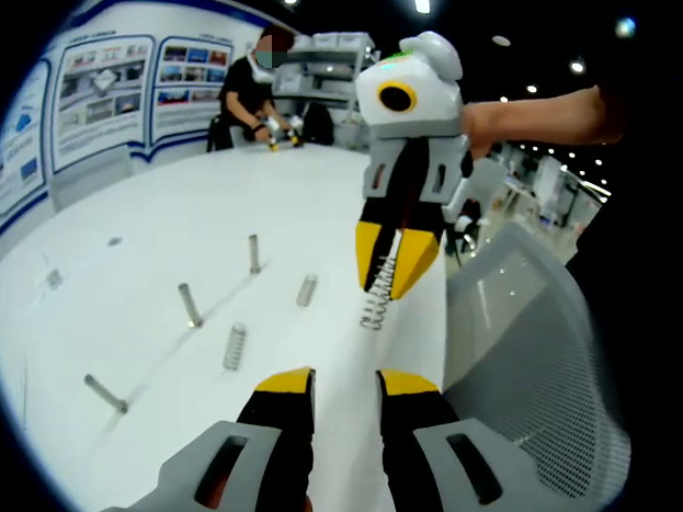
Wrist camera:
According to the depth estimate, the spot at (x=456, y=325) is 12 in from the camera.
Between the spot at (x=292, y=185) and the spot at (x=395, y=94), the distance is 23 in.
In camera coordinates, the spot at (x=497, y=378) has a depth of 7 in.
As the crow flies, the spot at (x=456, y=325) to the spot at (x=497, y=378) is 5 in.
